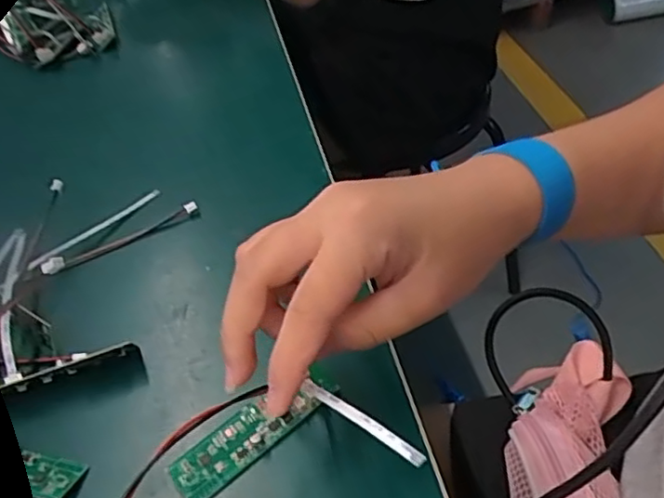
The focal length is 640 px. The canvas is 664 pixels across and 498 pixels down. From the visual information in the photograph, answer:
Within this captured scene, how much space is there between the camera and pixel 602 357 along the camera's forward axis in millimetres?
397

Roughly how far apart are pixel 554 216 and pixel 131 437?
215mm

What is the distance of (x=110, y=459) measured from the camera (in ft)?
0.957

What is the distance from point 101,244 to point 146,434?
141 millimetres

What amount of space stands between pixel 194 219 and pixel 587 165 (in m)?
0.234

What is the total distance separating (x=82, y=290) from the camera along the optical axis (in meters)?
0.367

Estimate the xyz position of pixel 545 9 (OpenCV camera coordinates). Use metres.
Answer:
(0.611, -0.686, 1.827)

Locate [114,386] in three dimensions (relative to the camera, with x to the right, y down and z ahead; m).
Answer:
(-0.108, 0.068, 0.316)

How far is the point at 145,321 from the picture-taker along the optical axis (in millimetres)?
345

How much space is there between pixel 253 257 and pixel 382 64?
58.7 cm

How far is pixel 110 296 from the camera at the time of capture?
36.3 centimetres

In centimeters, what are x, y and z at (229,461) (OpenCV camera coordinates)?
(-4.5, 9.4, 28.1)

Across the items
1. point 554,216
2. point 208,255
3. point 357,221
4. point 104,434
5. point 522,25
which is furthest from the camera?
point 522,25

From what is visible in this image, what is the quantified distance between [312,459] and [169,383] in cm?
8.3

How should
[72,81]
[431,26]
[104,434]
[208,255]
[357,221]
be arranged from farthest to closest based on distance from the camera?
[431,26] > [72,81] > [208,255] > [104,434] > [357,221]

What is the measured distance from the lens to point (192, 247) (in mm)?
386

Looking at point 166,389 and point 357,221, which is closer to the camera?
point 357,221

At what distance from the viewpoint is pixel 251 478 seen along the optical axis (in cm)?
27.9

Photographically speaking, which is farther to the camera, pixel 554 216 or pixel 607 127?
pixel 607 127

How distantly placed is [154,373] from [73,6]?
49.5 centimetres

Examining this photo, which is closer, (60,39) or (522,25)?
(60,39)

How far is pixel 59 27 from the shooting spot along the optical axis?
58.2 cm

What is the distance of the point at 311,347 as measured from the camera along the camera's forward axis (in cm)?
22.4
